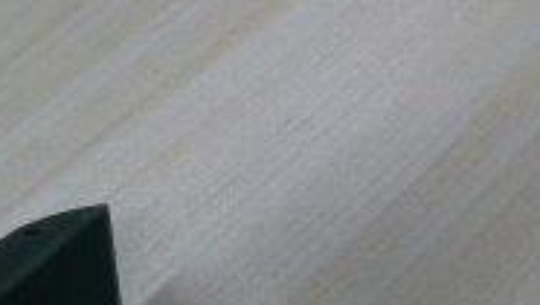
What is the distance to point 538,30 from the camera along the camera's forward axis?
0.405 feet

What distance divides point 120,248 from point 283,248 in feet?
0.093

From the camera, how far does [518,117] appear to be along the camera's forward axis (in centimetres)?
11.4

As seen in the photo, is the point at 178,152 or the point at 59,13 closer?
the point at 178,152

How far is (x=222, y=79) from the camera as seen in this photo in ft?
0.419

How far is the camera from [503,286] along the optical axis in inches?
3.90

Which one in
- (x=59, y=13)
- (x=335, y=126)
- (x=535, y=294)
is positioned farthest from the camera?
(x=59, y=13)

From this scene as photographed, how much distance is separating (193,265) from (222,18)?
0.054m

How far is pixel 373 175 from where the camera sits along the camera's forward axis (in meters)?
0.113

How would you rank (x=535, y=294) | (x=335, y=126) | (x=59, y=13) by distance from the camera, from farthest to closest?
(x=59, y=13) > (x=335, y=126) > (x=535, y=294)

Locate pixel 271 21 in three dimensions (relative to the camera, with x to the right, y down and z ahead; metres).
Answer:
(0.001, -0.027, 0.133)

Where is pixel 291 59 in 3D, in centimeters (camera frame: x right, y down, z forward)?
(0.5, -1.8, 12.8)

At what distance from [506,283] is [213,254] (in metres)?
0.050

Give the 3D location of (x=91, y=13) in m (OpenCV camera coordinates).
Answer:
(-0.037, -0.029, 0.140)

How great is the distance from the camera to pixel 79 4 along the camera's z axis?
142 millimetres

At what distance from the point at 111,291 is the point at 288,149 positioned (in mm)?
44

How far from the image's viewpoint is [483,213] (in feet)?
0.347

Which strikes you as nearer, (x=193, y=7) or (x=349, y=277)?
(x=349, y=277)

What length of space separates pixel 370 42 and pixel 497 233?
4.7 cm

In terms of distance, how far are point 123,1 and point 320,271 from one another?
0.243 feet

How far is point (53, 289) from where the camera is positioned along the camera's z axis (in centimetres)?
7.3

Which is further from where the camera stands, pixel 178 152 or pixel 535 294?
pixel 178 152

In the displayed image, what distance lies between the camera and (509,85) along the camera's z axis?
0.118 metres
